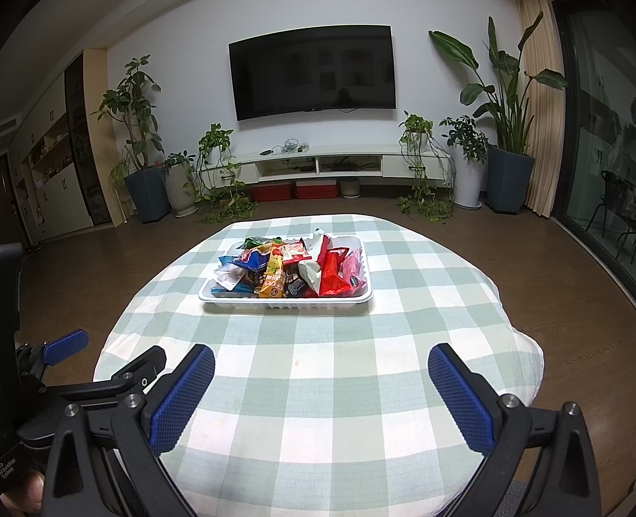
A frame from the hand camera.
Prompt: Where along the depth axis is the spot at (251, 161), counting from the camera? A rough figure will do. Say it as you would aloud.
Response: one hundred ninety-two centimetres

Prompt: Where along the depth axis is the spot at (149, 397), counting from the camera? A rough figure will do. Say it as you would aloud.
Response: seven centimetres

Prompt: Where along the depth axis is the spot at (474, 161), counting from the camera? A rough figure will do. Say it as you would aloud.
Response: one hundred sixty-three centimetres

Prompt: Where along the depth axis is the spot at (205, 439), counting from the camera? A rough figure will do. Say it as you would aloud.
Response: twenty-two centimetres

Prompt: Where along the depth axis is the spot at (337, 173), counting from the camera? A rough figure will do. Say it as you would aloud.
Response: one hundred ninety-six centimetres

